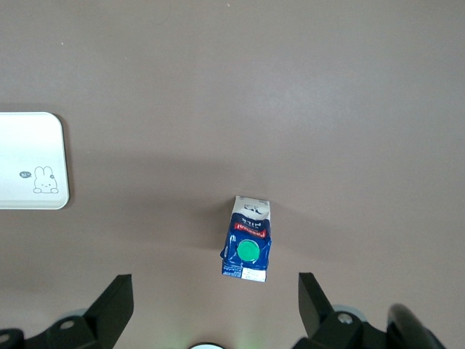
Grasp planning: width of the green cap? Answer: 0.035 m.
How far from the camera would you say the green cap is? Answer: 0.444 m.
